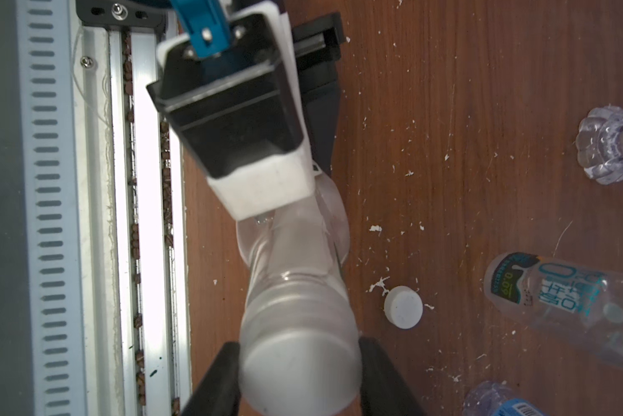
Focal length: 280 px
Exercise: find the lateral displacement from the fingertips to the white cap near x=403, y=301.
Answer: Right: 12.6 centimetres
In the left-right direction, how far is the squarish bottle near x=605, y=310 from the fingers?
Answer: Right: 25.6 centimetres
How far in front of the end effector tip, along its axis, is the white cap near x=403, y=301?
Answer: 16.8 centimetres
